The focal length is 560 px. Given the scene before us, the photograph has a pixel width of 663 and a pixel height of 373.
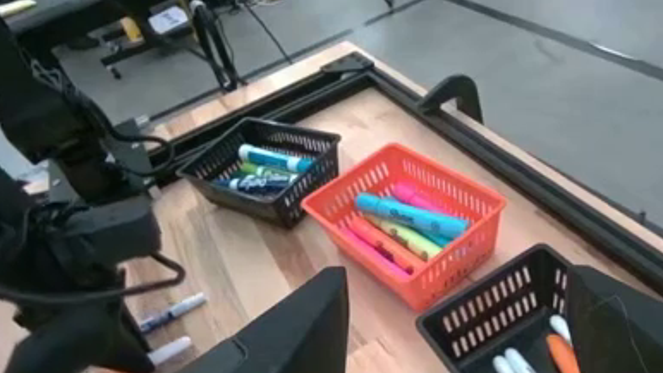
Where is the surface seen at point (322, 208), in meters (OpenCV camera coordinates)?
(-0.007, 0.020, 0.518)

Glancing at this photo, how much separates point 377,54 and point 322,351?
288.6cm

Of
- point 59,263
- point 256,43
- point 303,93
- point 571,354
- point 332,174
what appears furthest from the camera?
point 256,43

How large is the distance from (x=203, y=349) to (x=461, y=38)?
251.6cm

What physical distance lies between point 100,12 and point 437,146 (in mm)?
750

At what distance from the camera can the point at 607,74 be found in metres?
2.11

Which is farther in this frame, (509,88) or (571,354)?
(509,88)

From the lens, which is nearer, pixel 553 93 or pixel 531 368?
pixel 531 368

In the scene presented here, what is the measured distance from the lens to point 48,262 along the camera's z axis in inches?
15.75

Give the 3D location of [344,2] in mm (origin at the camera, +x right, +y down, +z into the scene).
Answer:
(93, -1181, 3597)

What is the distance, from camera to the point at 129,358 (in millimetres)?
450

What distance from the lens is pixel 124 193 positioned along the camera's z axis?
0.70 meters

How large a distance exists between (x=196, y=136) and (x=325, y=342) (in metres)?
0.71

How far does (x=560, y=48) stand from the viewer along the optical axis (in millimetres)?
2365

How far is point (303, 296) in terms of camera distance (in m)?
0.09

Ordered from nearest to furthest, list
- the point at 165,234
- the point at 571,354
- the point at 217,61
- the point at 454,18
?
the point at 571,354 < the point at 165,234 < the point at 217,61 < the point at 454,18

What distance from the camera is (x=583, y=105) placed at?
2005 millimetres

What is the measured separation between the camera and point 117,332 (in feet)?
1.30

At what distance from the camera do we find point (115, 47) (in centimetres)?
375.2

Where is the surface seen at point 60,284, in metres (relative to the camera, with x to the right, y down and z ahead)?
(-0.182, 0.067, 0.404)

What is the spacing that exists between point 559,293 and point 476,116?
0.32 m

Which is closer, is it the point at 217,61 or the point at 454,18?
the point at 217,61

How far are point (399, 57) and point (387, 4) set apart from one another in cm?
75.7
